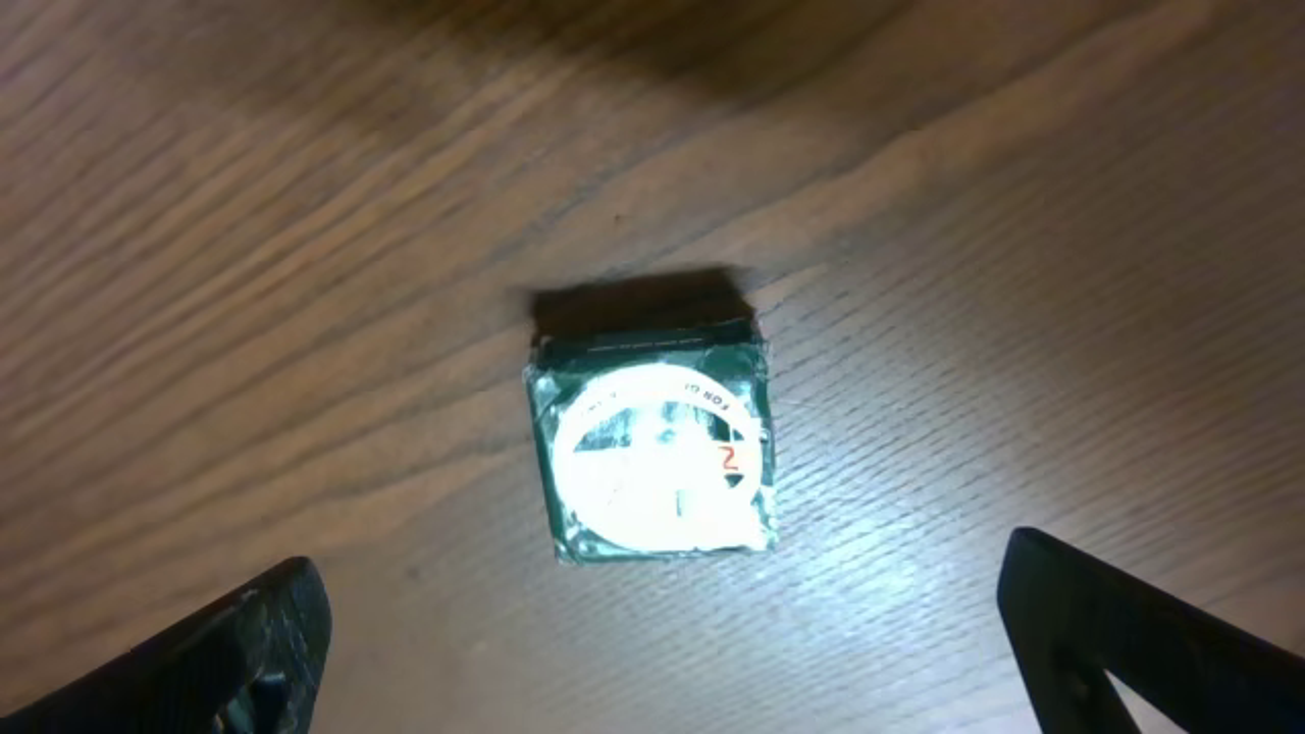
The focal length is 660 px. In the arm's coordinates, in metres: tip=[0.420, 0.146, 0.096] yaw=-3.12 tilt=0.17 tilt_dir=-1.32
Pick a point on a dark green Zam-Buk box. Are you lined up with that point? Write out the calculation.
Dark green Zam-Buk box: pixel (649, 408)
Where the gripper would land: (659, 418)
Gap right in the picture ≈ -0.003 m
Gap up in the picture ≈ 0.003 m
Picture right, in the arm's axes = (cos(yaw), sin(yaw)) = (cos(-3.12), sin(-3.12)) = (-1.000, -0.022)
Picture up, in the arm's axes = (-sin(yaw), cos(yaw)) = (0.022, -1.000)
Move = gap right × picture right + gap up × picture up = -0.003 × (-1.000, -0.022) + 0.003 × (0.022, -1.000) = (0.003, -0.003) m
New position = tip + move = (0.420, 0.146) + (0.003, -0.003) = (0.423, 0.143) m
Length of the move = √(0.003² + (-0.003)²) = 0.004 m
Lined up (within 0.02 m)? 0.004 < 0.02, so yes
